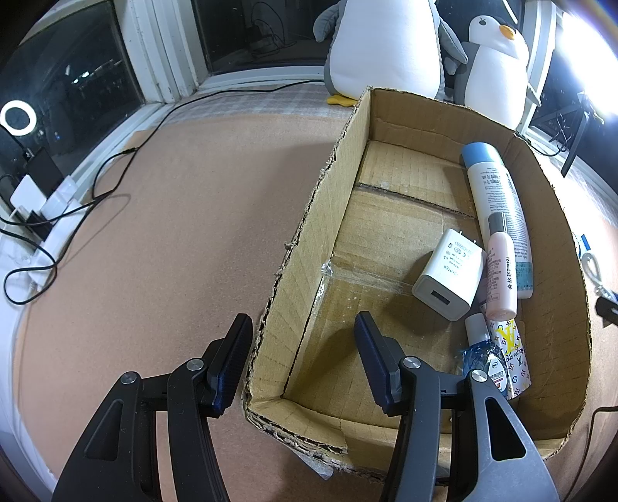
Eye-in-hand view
depth excess of the point at column 391, row 132 over the spray can located at column 496, row 201: 73 mm
distance from camera to the charger located at column 450, row 279: 110 mm
distance from camera to the pink bottle located at column 500, row 270: 108 mm
less depth (the point at column 226, row 255 vs the point at column 393, row 413): The point at column 393, row 413
